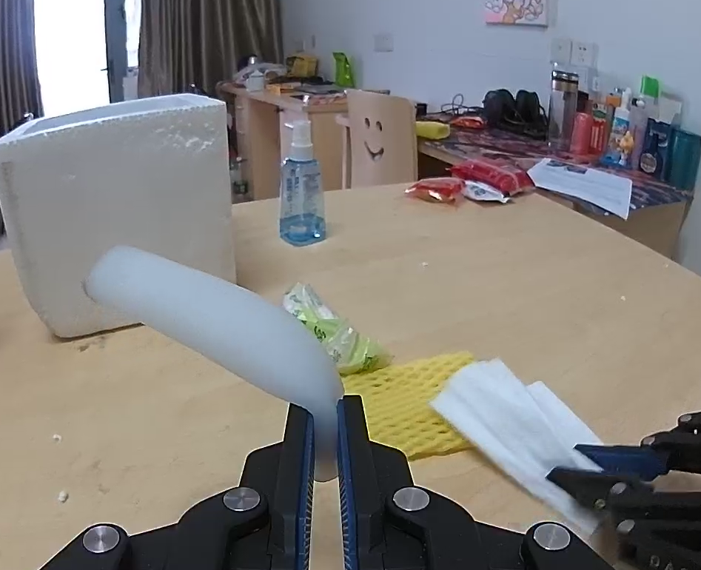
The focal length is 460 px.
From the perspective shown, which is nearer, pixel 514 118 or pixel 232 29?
pixel 514 118

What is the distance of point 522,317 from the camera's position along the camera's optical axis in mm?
365

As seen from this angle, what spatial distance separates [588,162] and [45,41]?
3758 mm

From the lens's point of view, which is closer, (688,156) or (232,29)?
(688,156)

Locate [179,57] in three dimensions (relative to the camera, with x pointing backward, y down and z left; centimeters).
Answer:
(-304.5, -177.7, 130.0)

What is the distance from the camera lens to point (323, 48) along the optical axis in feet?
8.887

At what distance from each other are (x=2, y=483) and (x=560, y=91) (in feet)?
4.324

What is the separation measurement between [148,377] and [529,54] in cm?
151.5

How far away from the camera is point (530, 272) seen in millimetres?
444

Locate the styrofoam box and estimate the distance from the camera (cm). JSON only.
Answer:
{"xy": [121, 206], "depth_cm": 28.8}

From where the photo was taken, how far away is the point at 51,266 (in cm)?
27.8

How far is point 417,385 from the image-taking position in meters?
0.275

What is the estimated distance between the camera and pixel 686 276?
1.500 ft

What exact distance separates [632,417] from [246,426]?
252mm

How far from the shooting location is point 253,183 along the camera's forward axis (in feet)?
8.677

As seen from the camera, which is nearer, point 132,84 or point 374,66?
point 374,66

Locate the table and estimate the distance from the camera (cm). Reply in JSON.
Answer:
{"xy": [542, 280], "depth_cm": 42.7}

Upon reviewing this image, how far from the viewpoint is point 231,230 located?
34.1 centimetres

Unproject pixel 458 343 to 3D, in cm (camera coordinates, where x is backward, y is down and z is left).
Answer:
(-33.2, 4.3, -8.1)
